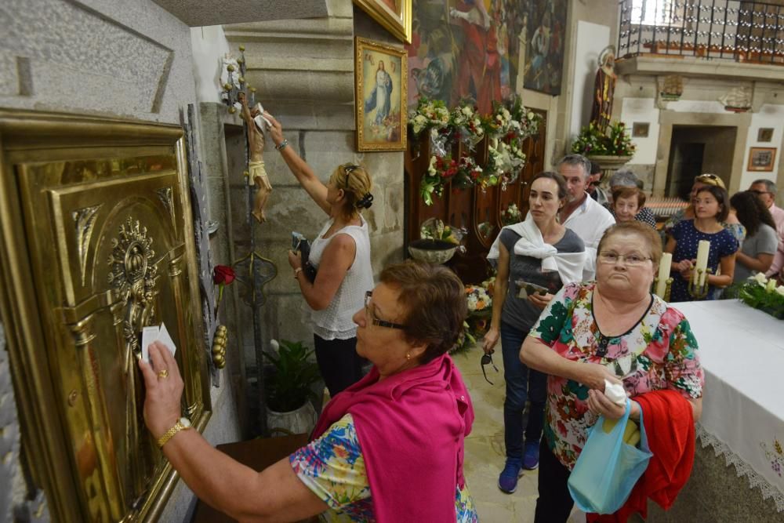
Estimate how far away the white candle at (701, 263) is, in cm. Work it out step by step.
Opposite edges: (704, 239), (698, 285)
True size ≈ 24.6 cm
Size in the image = √((704 − 698)² + (285 − 239)²) = 46 px
Focal length ≈ 470 px
Depth = focal length × true size / size in the image = 470 × 24.6 / 46 = 251.3 cm
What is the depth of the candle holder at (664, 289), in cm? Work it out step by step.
Opposite edges: (668, 277), (668, 300)
True size ≈ 12.8 cm
Size in the image = 300 − 277 = 23 px
Depth = focal length × true size / size in the image = 470 × 12.8 / 23 = 261.6 cm
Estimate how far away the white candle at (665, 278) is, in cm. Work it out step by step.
Opposite edges: (666, 252), (662, 298)
True size ≈ 24.7 cm
Size in the image = √((666 − 662)² + (298 − 252)²) = 46 px
Depth = focal length × true size / size in the image = 470 × 24.7 / 46 = 252.4 cm
